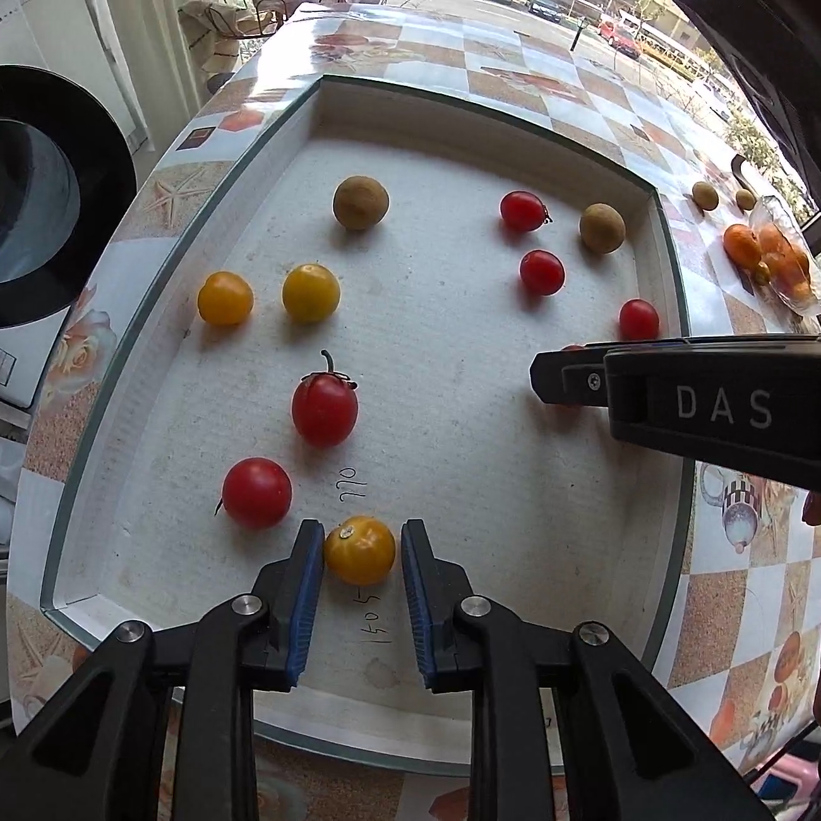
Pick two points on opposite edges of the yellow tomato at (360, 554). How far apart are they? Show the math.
True span ≈ 2.3 cm
Endpoints: (360, 515), (360, 587)
Span in the image = 587 - 515 = 72 px
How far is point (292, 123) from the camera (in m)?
0.15
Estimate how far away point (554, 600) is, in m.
0.13
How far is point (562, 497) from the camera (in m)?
0.14
